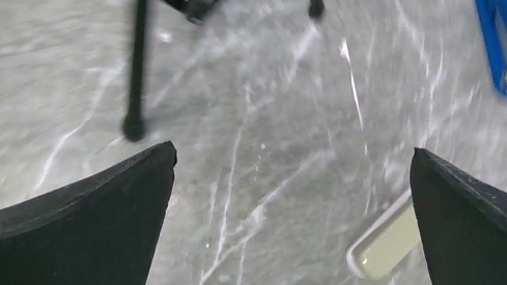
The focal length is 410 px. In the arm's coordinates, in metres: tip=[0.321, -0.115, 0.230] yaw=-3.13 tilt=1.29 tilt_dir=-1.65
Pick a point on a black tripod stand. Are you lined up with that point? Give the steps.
Black tripod stand: at (199, 4)
Spot straight below the gripper: (223, 220)
Offset right in the image ≈ -0.043 m
Offset up in the image ≈ 0.176 m
Image right, in the arm's axes = (cos(yaw), sin(yaw)) = (cos(-3.13), sin(-3.13)) = (-1.000, -0.012)
Image up, in the arm's axes = (-sin(yaw), cos(yaw)) = (0.012, -1.000)
Move = offset right × image right + offset up × image up = -0.043 × (-1.000, -0.012) + 0.176 × (0.012, -1.000) = (0.045, -0.175) m
Target = tip + move = (0.321, -0.115) + (0.045, -0.175) = (0.366, -0.290) m
Distance to move = √(0.045² + (-0.175)²) = 0.181 m
Lined up (within 0.02 m)? 0.181 ≥ 0.02, so no
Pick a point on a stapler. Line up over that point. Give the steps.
Stapler: at (501, 9)
Spot straight below the gripper: (223, 220)
Offset right in the image ≈ 0.285 m
Offset up in the image ≈ 0.242 m
Image right, in the arm's axes = (cos(yaw), sin(yaw)) = (cos(-3.13), sin(-3.13)) = (-1.000, -0.012)
Image up, in the arm's axes = (-sin(yaw), cos(yaw)) = (0.012, -1.000)
Move = offset right × image right + offset up × image up = 0.285 × (-1.000, -0.012) + 0.242 × (0.012, -1.000) = (-0.282, -0.245) m
Target = tip + move = (0.321, -0.115) + (-0.282, -0.245) = (0.039, -0.360) m
Distance to move = √((-0.282)² + (-0.245)²) = 0.374 m
Lined up to begin with (within 0.02 m)? 0.374 ≥ 0.02, so no
